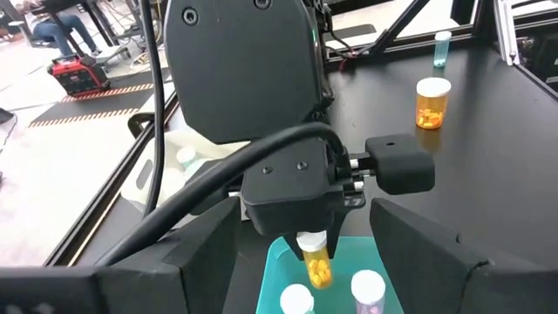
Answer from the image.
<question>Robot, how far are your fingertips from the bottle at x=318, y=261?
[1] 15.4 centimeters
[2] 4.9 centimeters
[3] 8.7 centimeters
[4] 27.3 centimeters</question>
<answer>[1]</answer>
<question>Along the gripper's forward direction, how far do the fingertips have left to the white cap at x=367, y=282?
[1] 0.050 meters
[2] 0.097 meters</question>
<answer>[2]</answer>
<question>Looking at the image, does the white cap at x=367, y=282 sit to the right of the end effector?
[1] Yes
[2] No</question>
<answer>[1]</answer>
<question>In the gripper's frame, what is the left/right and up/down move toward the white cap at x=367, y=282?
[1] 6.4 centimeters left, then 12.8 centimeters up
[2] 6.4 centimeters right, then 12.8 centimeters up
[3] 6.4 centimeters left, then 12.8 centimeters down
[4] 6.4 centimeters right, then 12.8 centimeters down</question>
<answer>[4]</answer>
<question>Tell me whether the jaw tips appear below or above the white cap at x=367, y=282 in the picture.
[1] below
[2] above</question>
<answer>[2]</answer>
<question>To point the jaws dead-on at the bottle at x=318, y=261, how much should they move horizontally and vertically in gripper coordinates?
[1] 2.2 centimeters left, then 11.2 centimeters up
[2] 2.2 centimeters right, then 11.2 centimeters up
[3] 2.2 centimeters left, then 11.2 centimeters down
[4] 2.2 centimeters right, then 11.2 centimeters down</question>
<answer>[4]</answer>
